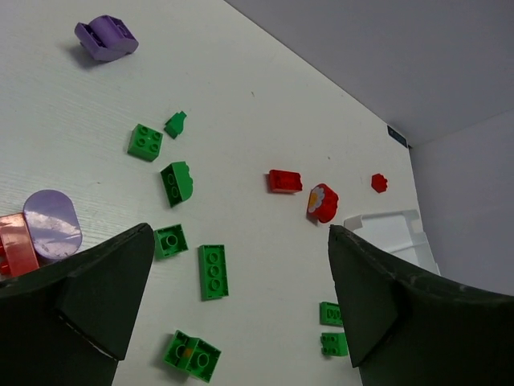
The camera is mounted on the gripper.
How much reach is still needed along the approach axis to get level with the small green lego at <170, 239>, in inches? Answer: 4.2
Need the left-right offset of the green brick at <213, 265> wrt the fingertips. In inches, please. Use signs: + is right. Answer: -1.6
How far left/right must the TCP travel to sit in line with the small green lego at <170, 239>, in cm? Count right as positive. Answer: -8.7
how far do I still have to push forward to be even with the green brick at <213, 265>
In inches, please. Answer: 3.8
